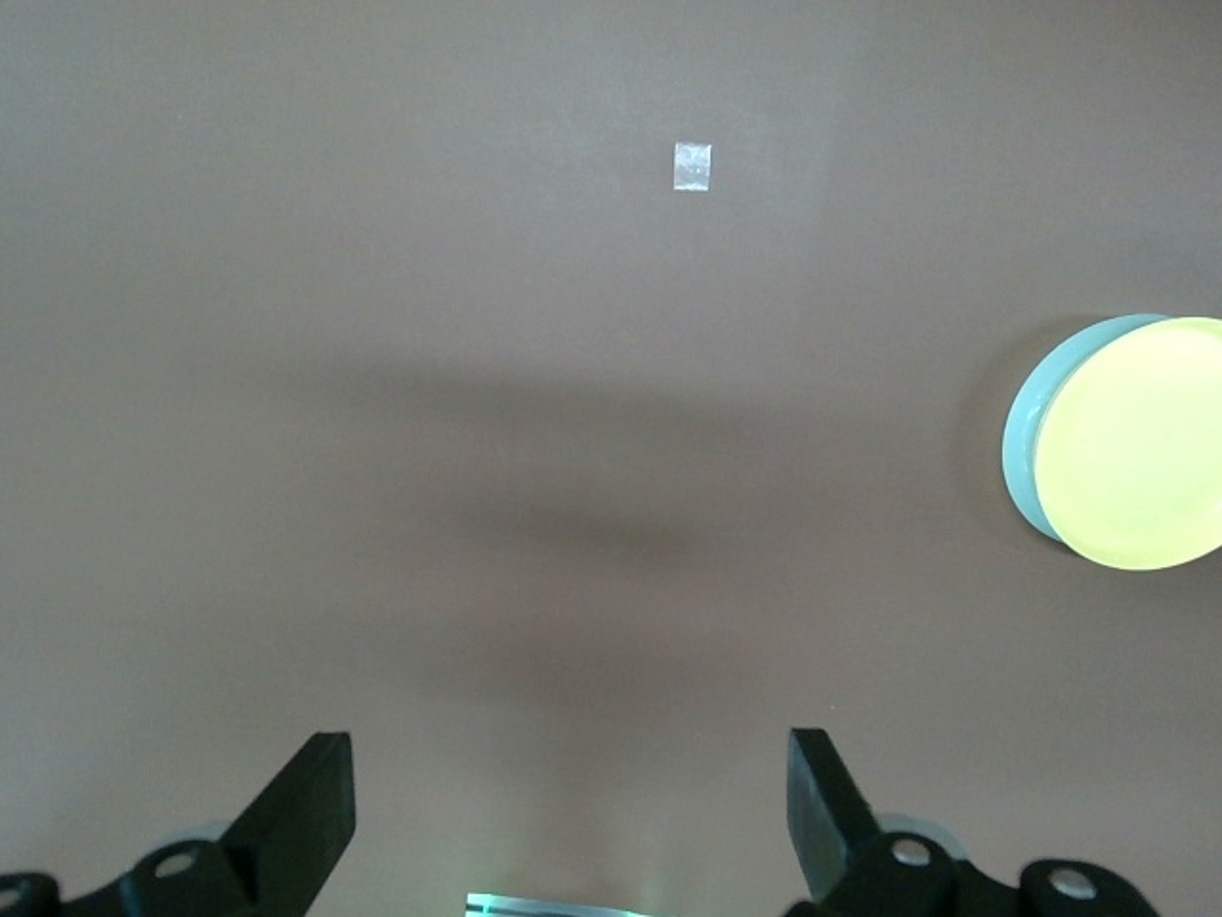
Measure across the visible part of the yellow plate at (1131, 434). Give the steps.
Real size ~ 16.7 cm
Edges: (1128, 335), (1128, 568)
Size in the image = 568 - 335 = 233 px
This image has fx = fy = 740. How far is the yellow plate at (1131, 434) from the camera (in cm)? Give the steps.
Distance = focal length * real size / size in the image = 740 * 16.7 / 233 = 53.0 cm
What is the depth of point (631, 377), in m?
0.534
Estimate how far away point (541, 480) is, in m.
0.557
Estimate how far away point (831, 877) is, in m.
0.119
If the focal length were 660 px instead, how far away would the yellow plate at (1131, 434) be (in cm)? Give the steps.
Distance = focal length * real size / size in the image = 660 * 16.7 / 233 = 47.3 cm
